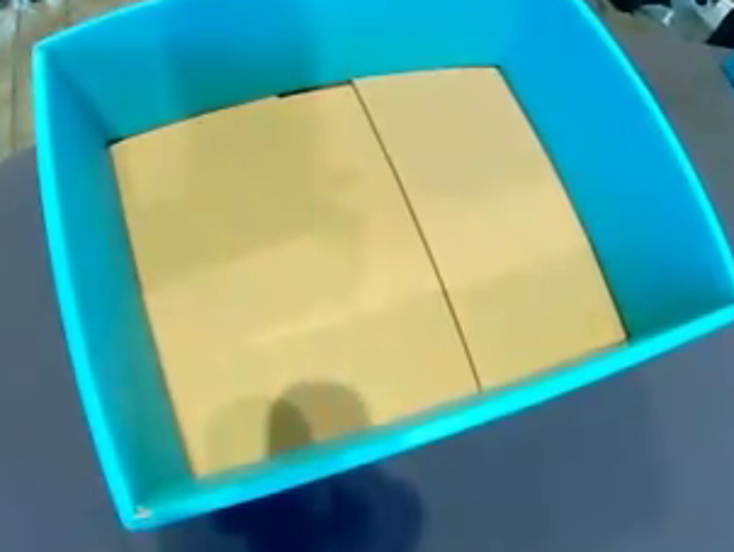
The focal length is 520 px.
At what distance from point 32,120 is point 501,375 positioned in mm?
1520

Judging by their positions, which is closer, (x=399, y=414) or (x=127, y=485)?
(x=127, y=485)

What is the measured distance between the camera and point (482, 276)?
1.269ft

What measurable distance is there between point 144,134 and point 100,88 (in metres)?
0.073

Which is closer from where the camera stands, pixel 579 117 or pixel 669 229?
pixel 669 229

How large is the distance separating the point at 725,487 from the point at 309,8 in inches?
20.74

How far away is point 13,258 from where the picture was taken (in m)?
0.349

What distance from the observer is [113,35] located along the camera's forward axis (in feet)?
0.914

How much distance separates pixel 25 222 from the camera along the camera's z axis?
1.181 feet

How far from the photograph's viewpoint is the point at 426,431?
0.687ft

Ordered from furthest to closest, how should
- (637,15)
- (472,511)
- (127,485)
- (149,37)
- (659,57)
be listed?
(637,15) → (659,57) → (472,511) → (149,37) → (127,485)

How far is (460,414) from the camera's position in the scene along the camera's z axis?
214 mm

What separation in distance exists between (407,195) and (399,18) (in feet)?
0.473

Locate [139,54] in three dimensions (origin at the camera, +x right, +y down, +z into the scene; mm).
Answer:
(-146, -160, 307)

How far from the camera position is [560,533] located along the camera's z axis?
1.104ft

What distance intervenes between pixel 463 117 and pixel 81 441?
1.315 ft

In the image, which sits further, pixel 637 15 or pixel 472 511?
pixel 637 15

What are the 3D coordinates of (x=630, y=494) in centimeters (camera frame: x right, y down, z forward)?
(22.2, 16.3, 35.4)

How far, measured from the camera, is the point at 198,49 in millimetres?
329

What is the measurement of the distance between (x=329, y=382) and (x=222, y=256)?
12.0 cm

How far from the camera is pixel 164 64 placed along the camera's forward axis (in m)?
0.328

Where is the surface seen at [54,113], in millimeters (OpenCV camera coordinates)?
(-176, -107, 254)

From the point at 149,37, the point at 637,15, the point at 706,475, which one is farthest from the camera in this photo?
the point at 637,15
